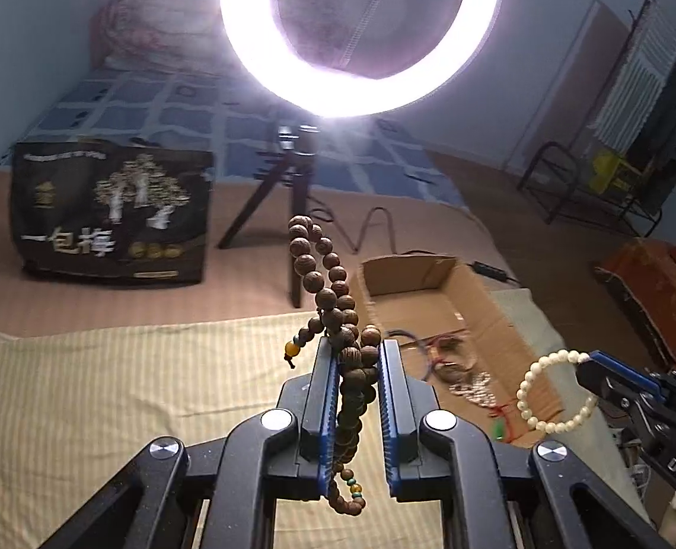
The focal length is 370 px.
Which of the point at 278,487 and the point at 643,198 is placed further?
the point at 643,198

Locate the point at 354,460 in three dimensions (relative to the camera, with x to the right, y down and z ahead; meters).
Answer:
(0.014, 0.172, 0.306)

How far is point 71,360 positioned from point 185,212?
191mm

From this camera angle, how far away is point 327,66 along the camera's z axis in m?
0.28

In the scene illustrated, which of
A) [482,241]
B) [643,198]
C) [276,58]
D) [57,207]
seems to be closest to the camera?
[276,58]

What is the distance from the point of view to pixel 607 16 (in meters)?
1.31

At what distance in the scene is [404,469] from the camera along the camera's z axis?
73 mm

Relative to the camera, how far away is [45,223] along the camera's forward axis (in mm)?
285

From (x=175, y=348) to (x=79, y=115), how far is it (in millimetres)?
643

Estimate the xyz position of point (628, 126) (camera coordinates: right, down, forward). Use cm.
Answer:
(165.3, -82.7, 146.2)

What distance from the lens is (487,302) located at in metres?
0.44

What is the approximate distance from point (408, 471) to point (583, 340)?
1365 mm

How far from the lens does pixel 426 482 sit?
7.0 cm

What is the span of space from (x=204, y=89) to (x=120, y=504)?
0.99 meters

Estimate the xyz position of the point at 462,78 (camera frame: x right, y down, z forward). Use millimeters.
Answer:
(626, -995, 1592)

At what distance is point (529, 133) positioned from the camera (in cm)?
191.1

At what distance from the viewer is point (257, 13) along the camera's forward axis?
0.21 m

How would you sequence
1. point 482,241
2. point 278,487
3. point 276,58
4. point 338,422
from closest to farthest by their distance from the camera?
point 278,487 → point 338,422 → point 276,58 → point 482,241

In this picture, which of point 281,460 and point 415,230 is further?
point 415,230

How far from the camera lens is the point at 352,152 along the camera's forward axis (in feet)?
2.63

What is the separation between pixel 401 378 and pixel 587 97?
2554 mm

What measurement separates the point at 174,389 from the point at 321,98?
0.968ft

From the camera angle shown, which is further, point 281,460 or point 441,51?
point 441,51
